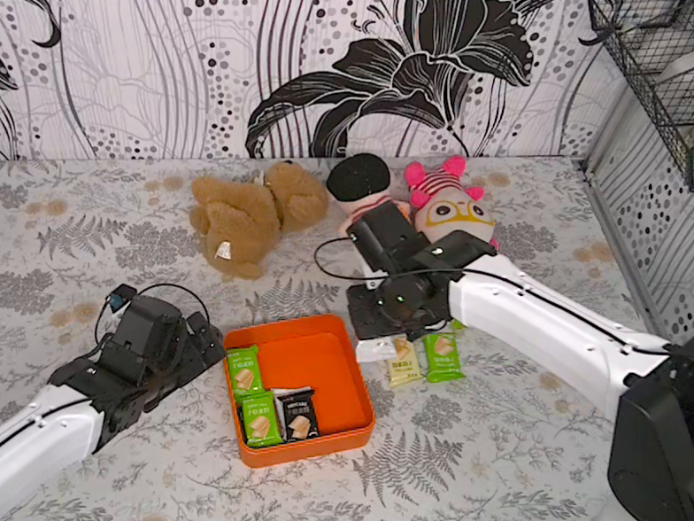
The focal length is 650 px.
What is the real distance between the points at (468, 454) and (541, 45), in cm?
67.5
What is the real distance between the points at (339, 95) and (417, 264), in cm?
60.2
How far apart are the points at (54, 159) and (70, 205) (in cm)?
13.0
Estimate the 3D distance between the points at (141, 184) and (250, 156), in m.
0.218
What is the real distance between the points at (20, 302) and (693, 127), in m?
1.004
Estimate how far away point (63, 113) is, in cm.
118.2
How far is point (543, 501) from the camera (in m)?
0.843
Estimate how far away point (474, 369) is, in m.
0.968
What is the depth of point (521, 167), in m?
1.236
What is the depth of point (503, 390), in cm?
94.7
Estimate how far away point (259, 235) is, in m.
1.026
